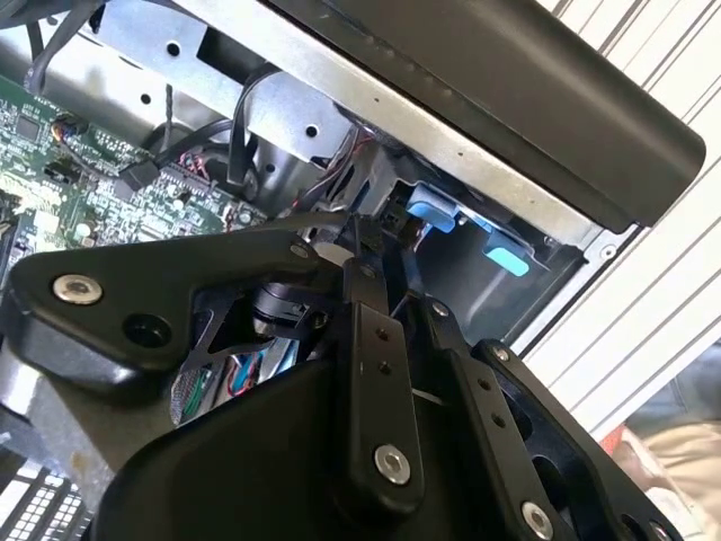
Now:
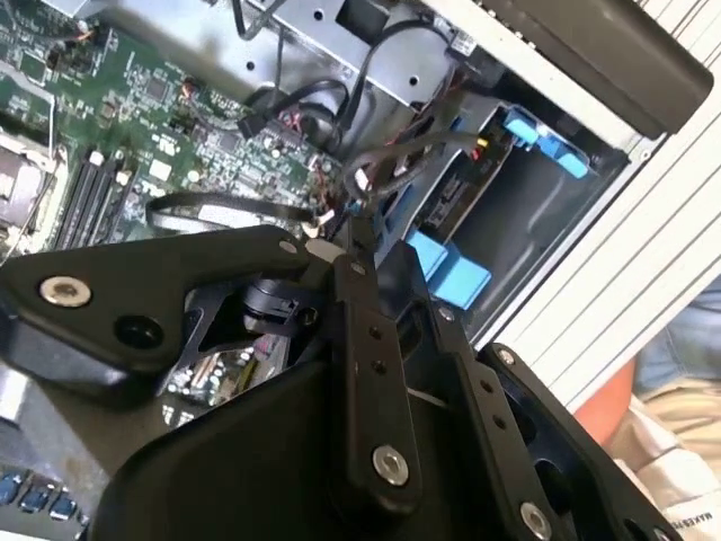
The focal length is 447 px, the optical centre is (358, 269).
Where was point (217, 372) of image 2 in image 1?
hidden
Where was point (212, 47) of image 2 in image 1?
[95, 76]
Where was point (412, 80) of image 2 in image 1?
[310, 130]
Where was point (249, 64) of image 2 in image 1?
[144, 97]
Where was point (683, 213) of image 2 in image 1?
[684, 262]
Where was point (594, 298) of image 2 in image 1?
[579, 355]
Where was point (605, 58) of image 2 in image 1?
[539, 123]
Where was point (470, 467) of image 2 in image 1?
on the gripper
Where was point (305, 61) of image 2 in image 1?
hidden
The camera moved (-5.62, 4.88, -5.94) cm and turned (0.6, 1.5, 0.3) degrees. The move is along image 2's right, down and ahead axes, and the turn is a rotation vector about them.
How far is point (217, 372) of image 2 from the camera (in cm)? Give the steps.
Match in image 1: hidden, so can't triangulate
Estimated depth ≈ 41.5 cm
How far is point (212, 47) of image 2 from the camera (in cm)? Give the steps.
Match in image 1: (95, 76)
Lens distortion: small
With the camera's turn undone = (95, 76) rotated by (-0.6, -1.5, -0.3) degrees = (79, 80)
Parallax in x = 79 − 212 = -133 px
Pixels from centre = 79 − 358 = -279 px
Depth = (focal length × move right − pixels from centre × move ahead) ÷ parallax = (447 × (-5.62) − (-279) × (-5.94)) ÷ (-133) = (-2512.14 − 1657.26) ÷ (-133) = -4169.4 ÷ (-133) = 31.3 cm
